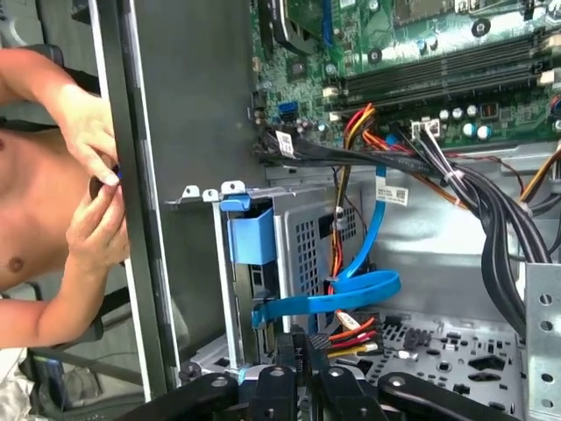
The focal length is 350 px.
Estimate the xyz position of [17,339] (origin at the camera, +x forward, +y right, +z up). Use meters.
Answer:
(0.617, -0.469, -0.225)

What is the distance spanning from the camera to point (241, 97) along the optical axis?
324 millimetres

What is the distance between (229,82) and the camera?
309mm

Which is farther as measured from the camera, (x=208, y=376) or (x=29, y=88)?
(x=29, y=88)

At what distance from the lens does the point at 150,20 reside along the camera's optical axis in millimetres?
222

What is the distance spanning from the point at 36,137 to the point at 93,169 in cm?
38.1

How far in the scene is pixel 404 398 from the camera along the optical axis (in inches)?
4.01

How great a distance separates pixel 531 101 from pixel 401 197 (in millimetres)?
106

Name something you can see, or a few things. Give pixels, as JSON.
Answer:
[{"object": "blue flat cable", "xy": [369, 285]}]

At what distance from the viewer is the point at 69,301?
592 millimetres

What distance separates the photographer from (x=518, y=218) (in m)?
0.182

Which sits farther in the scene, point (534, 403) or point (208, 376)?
point (534, 403)

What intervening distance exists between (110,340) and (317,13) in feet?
7.093

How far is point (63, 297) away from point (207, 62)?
51.5 cm

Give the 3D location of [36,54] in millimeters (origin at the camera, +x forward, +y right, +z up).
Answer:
(569, -400, 264)

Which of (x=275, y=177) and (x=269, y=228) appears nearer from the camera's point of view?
(x=269, y=228)

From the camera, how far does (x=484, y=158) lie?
250 millimetres

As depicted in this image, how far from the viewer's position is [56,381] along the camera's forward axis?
3.074 ft
